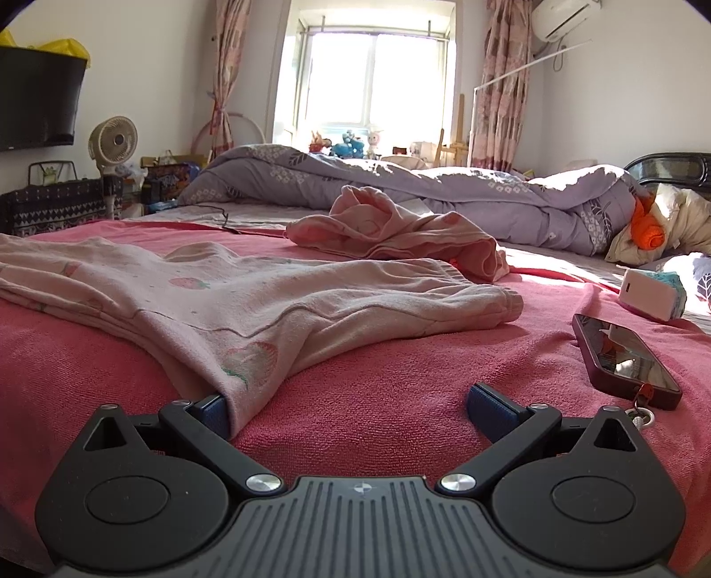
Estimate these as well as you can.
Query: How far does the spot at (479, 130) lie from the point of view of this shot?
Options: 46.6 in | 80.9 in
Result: 80.9 in
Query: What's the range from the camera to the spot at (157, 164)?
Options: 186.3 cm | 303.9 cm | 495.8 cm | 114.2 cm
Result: 186.3 cm
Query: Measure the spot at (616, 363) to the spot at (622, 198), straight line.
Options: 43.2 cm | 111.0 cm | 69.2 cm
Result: 111.0 cm
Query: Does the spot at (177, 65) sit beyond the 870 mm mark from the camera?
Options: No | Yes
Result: Yes
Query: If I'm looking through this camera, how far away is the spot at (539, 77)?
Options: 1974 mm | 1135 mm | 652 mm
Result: 1974 mm
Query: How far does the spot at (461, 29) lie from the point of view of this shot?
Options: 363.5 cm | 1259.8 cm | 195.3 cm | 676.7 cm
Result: 195.3 cm
